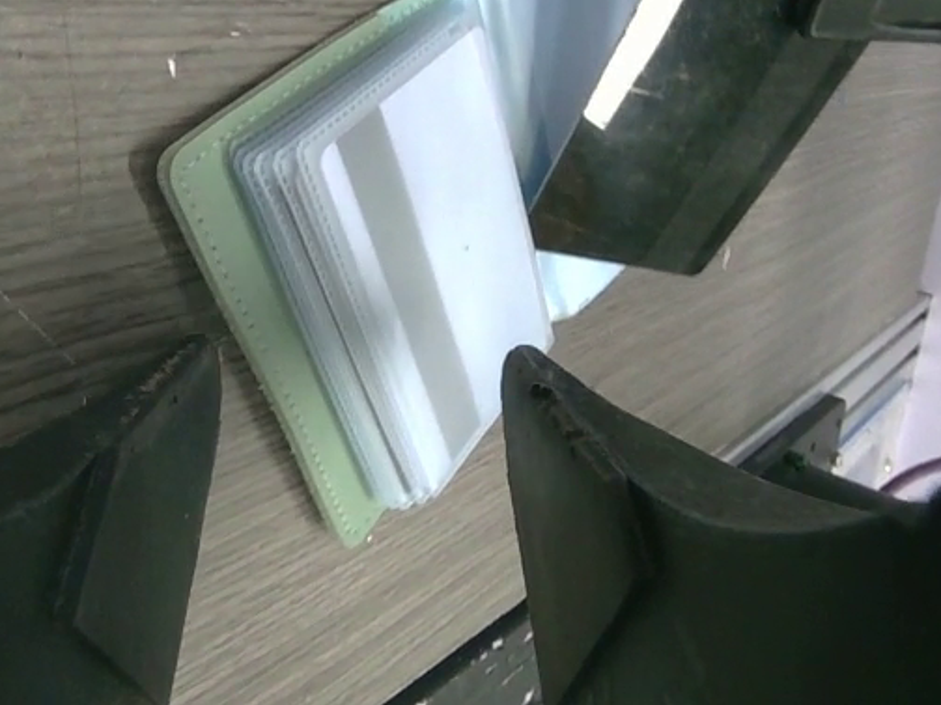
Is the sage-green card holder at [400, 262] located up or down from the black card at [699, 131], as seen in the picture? Down.
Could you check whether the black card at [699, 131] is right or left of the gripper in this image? Right.
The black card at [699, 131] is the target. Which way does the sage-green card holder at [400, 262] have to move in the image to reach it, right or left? Right.
